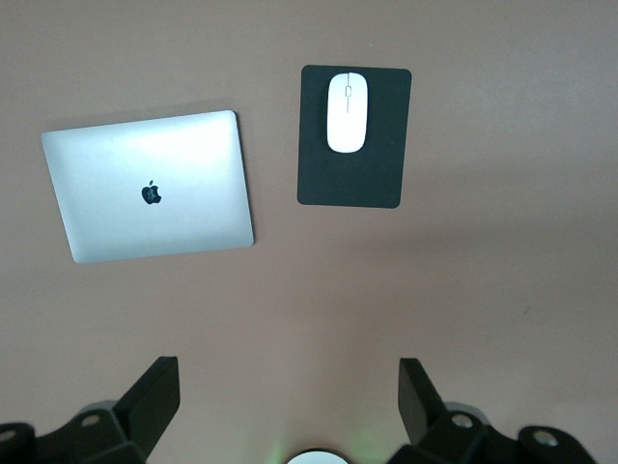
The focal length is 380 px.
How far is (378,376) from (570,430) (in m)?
0.384

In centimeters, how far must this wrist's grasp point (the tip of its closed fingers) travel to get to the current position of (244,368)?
54.9

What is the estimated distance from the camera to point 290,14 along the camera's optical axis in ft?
1.766

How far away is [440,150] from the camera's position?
0.581 meters

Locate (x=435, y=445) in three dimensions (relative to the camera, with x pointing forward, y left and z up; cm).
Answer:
(9.3, -3.1, -5.2)

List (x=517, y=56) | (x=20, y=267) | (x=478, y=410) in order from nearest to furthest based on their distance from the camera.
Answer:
(x=517, y=56) < (x=20, y=267) < (x=478, y=410)

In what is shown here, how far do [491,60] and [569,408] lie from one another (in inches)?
24.86

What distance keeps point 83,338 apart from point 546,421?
2.827 ft

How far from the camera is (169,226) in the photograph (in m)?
0.604

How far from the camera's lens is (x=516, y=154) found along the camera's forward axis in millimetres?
581

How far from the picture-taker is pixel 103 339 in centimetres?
66.1

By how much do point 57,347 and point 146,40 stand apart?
54.6 cm

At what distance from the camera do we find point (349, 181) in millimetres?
593

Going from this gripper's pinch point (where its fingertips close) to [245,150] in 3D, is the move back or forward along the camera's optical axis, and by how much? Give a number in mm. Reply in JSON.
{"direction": "forward", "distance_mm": 419}

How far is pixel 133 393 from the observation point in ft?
0.391

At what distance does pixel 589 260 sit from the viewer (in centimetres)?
62.1

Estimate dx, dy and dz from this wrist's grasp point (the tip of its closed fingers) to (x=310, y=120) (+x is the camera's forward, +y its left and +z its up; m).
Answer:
(0.408, -0.008, 0.239)

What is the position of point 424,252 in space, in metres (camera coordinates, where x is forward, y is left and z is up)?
(0.620, -0.186, -0.027)

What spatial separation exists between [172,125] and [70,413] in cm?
57.2

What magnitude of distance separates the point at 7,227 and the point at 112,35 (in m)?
0.358

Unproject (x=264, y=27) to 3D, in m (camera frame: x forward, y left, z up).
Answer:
(0.543, 0.070, 0.304)

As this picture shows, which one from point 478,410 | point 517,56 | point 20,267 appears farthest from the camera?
point 478,410

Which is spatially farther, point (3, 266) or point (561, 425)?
point (561, 425)

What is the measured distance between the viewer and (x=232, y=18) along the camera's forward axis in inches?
21.26

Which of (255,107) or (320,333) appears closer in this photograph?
(255,107)

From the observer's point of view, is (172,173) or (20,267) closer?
(172,173)

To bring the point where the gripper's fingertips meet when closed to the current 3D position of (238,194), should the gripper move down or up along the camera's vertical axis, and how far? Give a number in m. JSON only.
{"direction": "up", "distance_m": 0.127}
